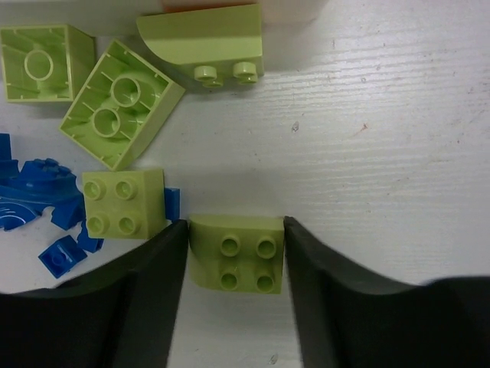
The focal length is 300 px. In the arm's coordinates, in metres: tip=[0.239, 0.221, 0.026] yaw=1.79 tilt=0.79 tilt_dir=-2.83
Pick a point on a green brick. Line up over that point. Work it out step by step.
Green brick: pixel (237, 251)
Spot straight below the gripper: (235, 225)
Gap right in the picture ≈ 0.003 m
Gap up in the picture ≈ -0.007 m
Picture right, in the arm's axes = (cos(yaw), sin(yaw)) = (cos(1.79), sin(1.79)) = (-0.217, 0.976)
Picture up, in the arm's axes = (-sin(yaw), cos(yaw)) = (-0.976, -0.217)
Move = gap right × picture right + gap up × picture up = 0.003 × (-0.217, 0.976) + (-0.007) × (-0.976, -0.217) = (0.006, 0.004) m
New position = tip + move = (0.239, 0.221) + (0.006, 0.004) = (0.245, 0.225) m
Distance to move = √(0.006² + 0.004²) = 0.007 m
Lined up before moving (within 0.02 m)? 0.007 < 0.02, so yes
